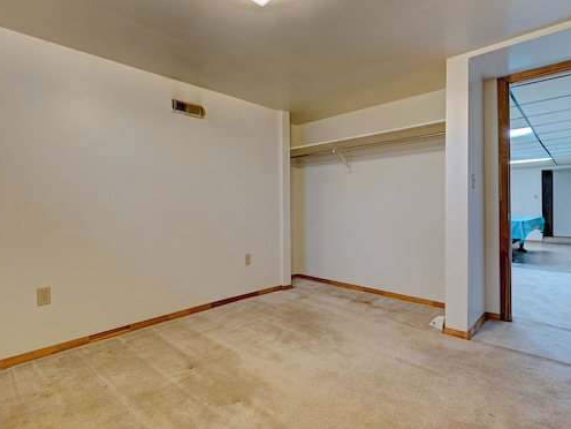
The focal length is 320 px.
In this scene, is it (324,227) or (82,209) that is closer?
(82,209)

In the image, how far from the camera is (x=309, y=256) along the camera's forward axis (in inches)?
174

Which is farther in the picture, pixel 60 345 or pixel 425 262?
pixel 425 262

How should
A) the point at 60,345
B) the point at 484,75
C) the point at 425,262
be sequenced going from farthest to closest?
the point at 425,262, the point at 484,75, the point at 60,345

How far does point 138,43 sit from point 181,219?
1468mm

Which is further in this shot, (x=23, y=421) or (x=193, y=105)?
(x=193, y=105)

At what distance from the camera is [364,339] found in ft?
8.13

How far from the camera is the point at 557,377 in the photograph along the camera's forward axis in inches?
76.1

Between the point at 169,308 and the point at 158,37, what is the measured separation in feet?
7.19

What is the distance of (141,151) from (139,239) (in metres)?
0.74

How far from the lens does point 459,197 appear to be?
2.47 meters

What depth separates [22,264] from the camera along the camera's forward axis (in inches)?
84.2

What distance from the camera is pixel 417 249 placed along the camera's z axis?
11.2 feet

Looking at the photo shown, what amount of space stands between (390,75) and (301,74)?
0.79m

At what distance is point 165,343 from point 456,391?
1.95 m

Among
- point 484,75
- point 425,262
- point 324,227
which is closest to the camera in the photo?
point 484,75

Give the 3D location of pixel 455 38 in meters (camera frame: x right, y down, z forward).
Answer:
(1.16, -1.21, 2.19)

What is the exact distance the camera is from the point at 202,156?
3136 millimetres

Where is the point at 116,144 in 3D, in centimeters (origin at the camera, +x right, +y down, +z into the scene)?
(-136, -56, 256)

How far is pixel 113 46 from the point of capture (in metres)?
2.27

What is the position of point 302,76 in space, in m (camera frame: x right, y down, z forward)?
(0.15, -1.22, 2.83)

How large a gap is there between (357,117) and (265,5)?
2282 mm

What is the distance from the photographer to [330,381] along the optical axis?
1903mm
